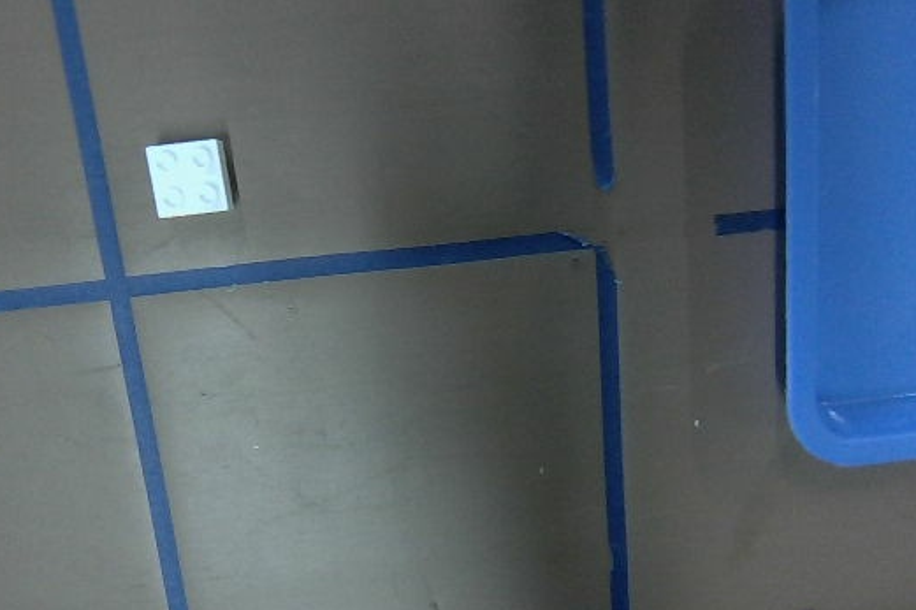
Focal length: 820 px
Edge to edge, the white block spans 3.5 cm.
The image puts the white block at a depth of 36.8 cm.
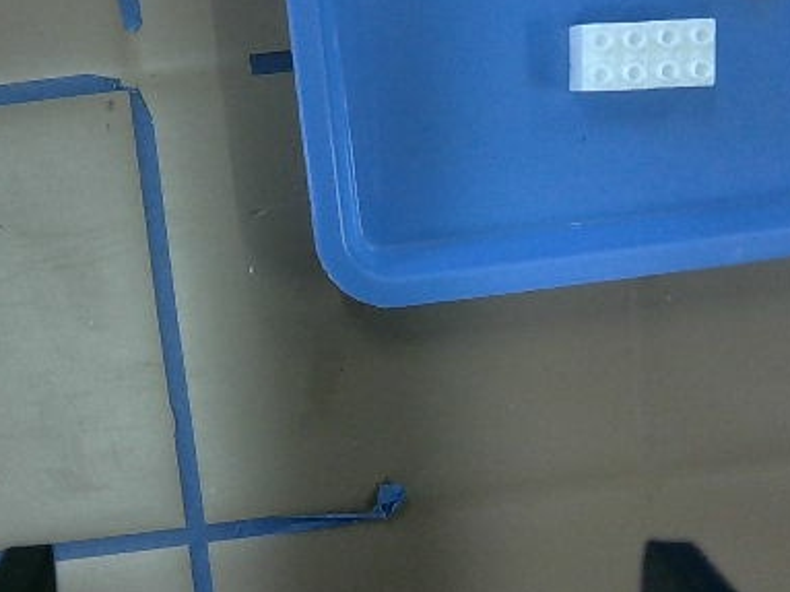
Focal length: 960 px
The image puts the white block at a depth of 45.5 cm.
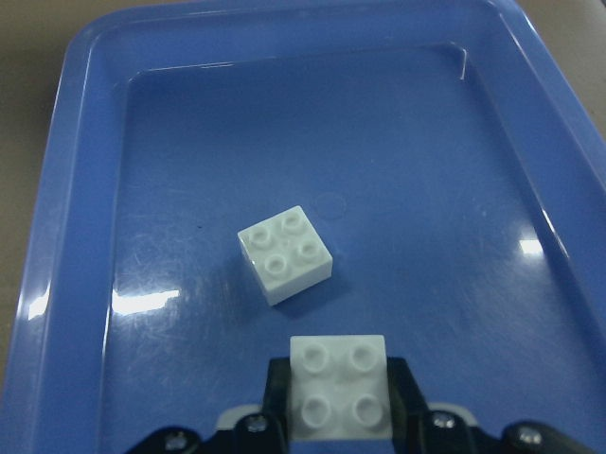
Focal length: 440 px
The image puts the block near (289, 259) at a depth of 19.0 cm.
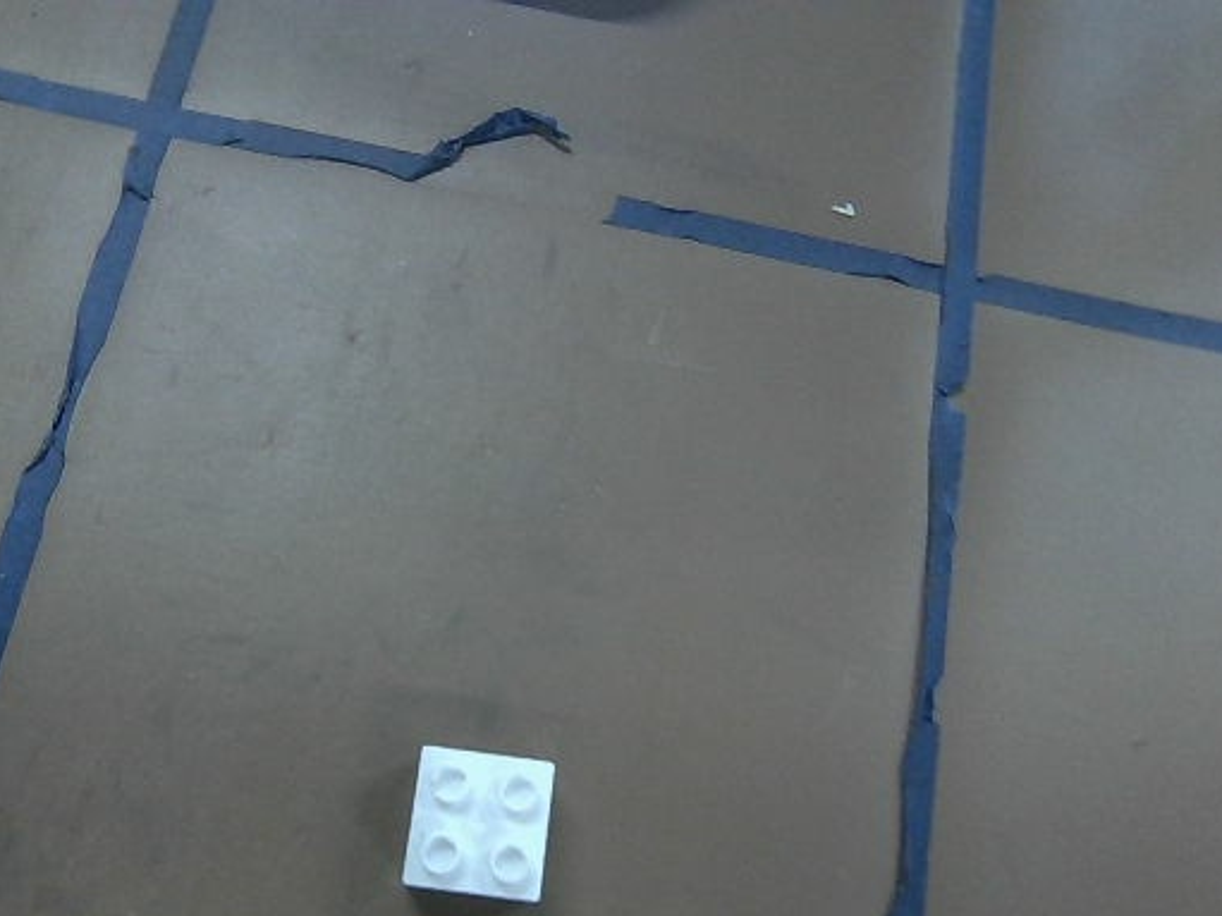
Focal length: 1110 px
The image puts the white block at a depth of 25.7 cm.
